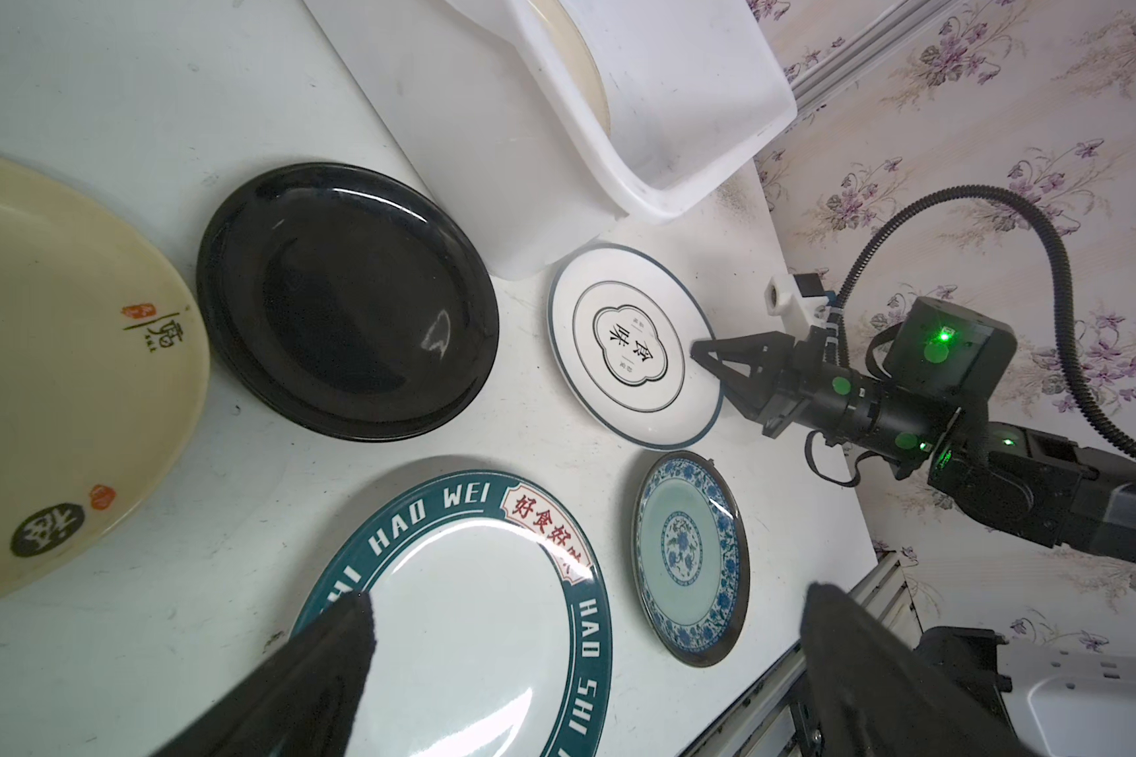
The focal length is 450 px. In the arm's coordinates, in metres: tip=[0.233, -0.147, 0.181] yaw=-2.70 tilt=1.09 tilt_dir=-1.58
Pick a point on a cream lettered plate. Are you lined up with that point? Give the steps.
Cream lettered plate: pixel (475, 566)
Where the gripper would land, going straight down: (355, 606)
Gap right in the picture: about 0.060 m
Gap up in the picture: about 0.017 m
Picture right, in the arm's axes = (cos(yaw), sin(yaw)) = (cos(-2.70), sin(-2.70)) = (-0.904, -0.427)
Picture up, in the arm's axes = (-sin(yaw), cos(yaw)) = (0.427, -0.904)
Move = gap right * picture right + gap up * picture up = 0.060 * (-0.904, -0.427) + 0.017 * (0.427, -0.904) = (-0.047, -0.041) m
Target = tip + move = (0.233, -0.147) + (-0.047, -0.041) = (0.186, -0.188) m
Distance to move = sqrt((-0.047)^2 + (-0.041)^2) = 0.062 m
Lined up (within 0.02 m)? 0.062 >= 0.02, so no
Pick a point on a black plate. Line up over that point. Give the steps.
Black plate: pixel (343, 280)
Where the gripper would land, going straight down: (355, 606)
Gap right in the picture: about -0.040 m
Gap up in the picture: about 0.151 m
Picture right, in the arm's axes = (cos(yaw), sin(yaw)) = (cos(-2.70), sin(-2.70)) = (-0.904, -0.427)
Picture up, in the arm's axes = (-sin(yaw), cos(yaw)) = (0.427, -0.904)
Move = gap right * picture right + gap up * picture up = -0.040 * (-0.904, -0.427) + 0.151 * (0.427, -0.904) = (0.101, -0.119) m
Target = tip + move = (0.233, -0.147) + (0.101, -0.119) = (0.334, -0.266) m
Distance to move = sqrt(0.101^2 + (-0.119)^2) = 0.156 m
Lined up to begin with (within 0.02 m)? 0.156 >= 0.02, so no
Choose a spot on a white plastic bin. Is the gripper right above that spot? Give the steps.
White plastic bin: pixel (444, 41)
Where the gripper would land, going straight down: (355, 606)
Gap right in the picture: about -0.035 m (measured parallel to the ground, though from here the point appears right of the landing spot)
Gap up in the picture: about 0.243 m
Picture right, in the arm's axes = (cos(yaw), sin(yaw)) = (cos(-2.70), sin(-2.70)) = (-0.904, -0.427)
Picture up, in the arm's axes = (-sin(yaw), cos(yaw)) = (0.427, -0.904)
Move = gap right * picture right + gap up * picture up = -0.035 * (-0.904, -0.427) + 0.243 * (0.427, -0.904) = (0.135, -0.205) m
Target = tip + move = (0.233, -0.147) + (0.135, -0.205) = (0.368, -0.352) m
Distance to move = sqrt(0.135^2 + (-0.205)^2) = 0.245 m
Lined up (within 0.02 m)? 0.245 >= 0.02, so no
